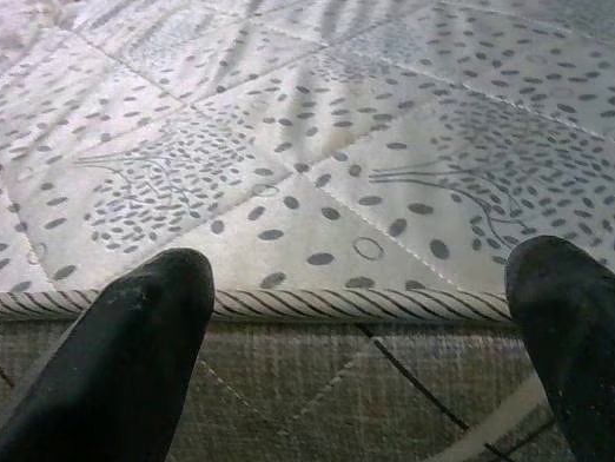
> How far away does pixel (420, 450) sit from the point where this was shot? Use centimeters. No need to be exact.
Close to 15 centimeters.
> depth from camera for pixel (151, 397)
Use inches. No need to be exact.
Close to 3 inches.
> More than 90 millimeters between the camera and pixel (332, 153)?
yes
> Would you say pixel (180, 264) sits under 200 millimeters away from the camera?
yes
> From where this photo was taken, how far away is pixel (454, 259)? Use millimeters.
Depth: 152 millimeters.
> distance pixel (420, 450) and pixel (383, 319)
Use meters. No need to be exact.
approx 0.05 meters
